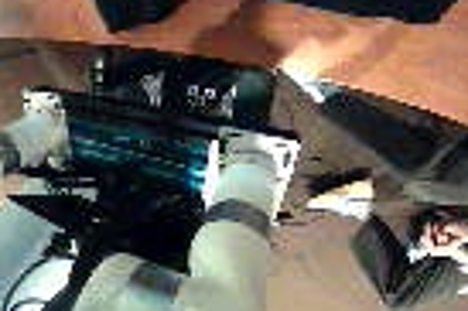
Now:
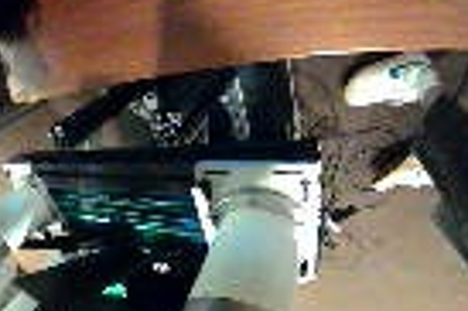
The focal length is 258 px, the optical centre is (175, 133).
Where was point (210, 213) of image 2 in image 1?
[218, 162]
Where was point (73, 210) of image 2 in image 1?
[82, 145]
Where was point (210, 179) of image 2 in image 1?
[227, 138]
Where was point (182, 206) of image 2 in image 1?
[195, 155]
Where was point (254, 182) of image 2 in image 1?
[258, 146]
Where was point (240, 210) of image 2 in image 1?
[240, 164]
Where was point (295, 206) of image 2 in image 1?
[278, 170]
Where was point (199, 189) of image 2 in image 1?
[217, 144]
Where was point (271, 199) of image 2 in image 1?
[266, 160]
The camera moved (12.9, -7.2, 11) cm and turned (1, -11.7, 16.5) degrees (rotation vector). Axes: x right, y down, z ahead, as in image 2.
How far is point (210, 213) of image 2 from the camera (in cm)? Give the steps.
In image 1: (218, 162)
Lens distortion: small
With the camera's turn undone = (218, 162) rotated by (-1, 11.7, -16.5) degrees = (282, 146)
Shift in x = 282 − 210 = 72 px
Pixels from centre = 282 − 175 = 107 px
Depth = (focal length × move right − pixels from centre × move ahead) / shift = (258 × 12.9 − 107 × 11) / 72 = (3328.2 − 1177) / 72 = 2151.2 / 72 = 29.9 cm
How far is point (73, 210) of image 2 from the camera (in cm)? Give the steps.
In image 1: (82, 145)
Lens distortion: too large to triangulate
Depth by eye ≈ 47.1 cm
